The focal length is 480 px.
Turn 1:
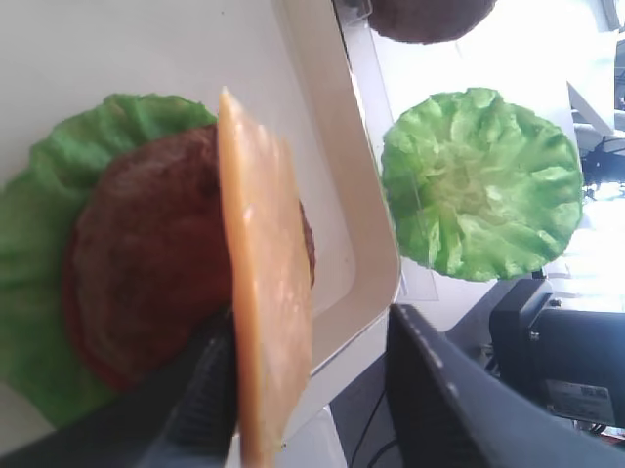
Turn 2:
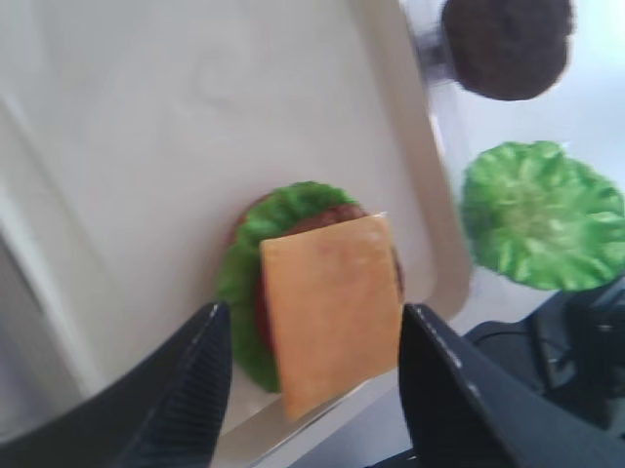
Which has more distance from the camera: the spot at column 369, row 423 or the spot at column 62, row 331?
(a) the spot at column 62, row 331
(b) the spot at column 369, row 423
(b)
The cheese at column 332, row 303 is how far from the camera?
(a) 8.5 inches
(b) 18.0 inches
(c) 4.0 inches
(a)
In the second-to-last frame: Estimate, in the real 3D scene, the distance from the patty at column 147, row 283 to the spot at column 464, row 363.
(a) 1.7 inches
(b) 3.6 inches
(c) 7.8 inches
(b)
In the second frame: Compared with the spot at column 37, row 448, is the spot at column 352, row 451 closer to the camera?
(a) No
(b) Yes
(a)
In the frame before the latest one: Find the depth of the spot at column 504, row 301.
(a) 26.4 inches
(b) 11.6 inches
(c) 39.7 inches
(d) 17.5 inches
(d)
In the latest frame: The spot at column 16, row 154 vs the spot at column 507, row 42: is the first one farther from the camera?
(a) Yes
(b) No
(b)
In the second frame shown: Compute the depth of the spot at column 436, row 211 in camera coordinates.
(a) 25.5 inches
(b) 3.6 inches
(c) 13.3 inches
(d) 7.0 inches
(c)
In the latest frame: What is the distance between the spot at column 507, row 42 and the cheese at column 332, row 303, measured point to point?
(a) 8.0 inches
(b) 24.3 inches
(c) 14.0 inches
(a)
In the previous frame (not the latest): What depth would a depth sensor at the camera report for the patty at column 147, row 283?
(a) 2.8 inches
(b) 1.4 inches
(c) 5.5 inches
(c)
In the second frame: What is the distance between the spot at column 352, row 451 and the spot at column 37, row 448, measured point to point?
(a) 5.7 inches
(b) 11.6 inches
(b)
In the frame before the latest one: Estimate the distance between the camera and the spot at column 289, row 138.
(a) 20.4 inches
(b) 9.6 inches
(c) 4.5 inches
(b)
